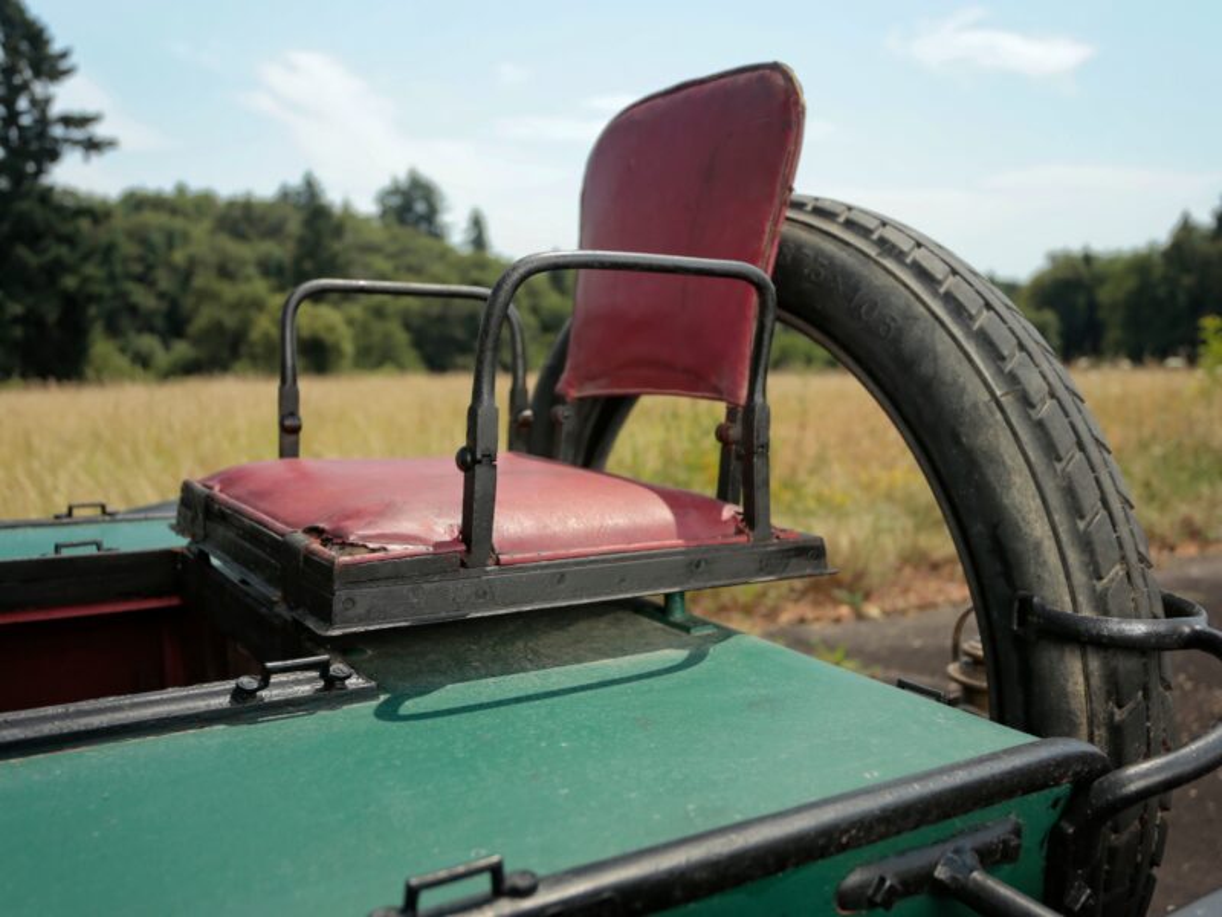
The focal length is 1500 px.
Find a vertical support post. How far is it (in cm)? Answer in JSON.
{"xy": [478, 482], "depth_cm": 112.6}
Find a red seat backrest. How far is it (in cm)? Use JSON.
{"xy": [683, 208], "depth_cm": 144.9}
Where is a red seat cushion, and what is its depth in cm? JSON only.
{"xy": [434, 509], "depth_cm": 117.5}
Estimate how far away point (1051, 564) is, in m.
1.209
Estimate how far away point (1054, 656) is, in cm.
120.0
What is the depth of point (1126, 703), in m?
1.192
